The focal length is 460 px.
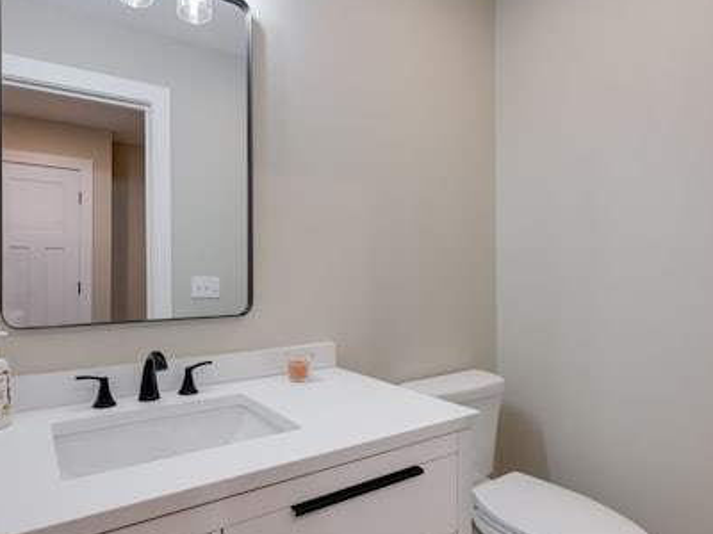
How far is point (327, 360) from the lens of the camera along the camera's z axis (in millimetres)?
1524

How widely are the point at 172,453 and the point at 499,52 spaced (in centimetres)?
209

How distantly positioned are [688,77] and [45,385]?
207cm

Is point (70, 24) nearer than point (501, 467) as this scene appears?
Yes

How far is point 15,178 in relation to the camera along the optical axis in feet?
3.26

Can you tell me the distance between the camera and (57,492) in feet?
2.05

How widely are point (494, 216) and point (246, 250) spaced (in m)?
1.25

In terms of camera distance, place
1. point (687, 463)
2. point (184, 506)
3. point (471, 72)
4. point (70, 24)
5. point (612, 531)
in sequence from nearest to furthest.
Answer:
point (184, 506) → point (70, 24) → point (612, 531) → point (687, 463) → point (471, 72)

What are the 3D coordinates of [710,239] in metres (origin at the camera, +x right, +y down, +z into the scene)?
(1.07, -0.08, 1.55)

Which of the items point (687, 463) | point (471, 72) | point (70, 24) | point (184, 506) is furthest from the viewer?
point (471, 72)

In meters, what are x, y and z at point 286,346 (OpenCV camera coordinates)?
(-0.24, 0.26, 1.45)

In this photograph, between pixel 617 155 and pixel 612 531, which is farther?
pixel 617 155

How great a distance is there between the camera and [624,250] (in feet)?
5.69

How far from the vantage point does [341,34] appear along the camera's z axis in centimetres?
162

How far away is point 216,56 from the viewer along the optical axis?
1.32 m

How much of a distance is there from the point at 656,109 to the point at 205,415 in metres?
1.73

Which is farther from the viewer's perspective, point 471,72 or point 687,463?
point 471,72

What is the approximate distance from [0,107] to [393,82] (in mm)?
1287

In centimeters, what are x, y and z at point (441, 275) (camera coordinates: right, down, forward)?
(33, 4, 193)

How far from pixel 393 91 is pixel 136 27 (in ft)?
3.08

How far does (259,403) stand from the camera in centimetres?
112

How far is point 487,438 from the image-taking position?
5.85 feet

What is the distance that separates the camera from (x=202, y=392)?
47.0 inches
